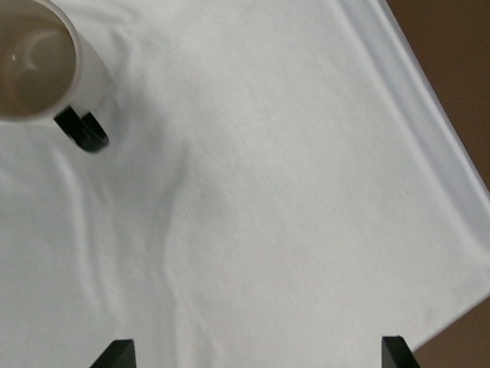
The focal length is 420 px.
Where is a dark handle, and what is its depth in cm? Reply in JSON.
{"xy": [84, 130], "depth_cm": 32.3}
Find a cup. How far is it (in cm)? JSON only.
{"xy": [17, 63], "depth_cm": 36.5}
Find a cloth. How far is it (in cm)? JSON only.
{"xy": [283, 208], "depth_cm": 42.0}
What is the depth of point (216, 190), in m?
0.407
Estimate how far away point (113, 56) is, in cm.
38.1
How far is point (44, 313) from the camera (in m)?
0.387
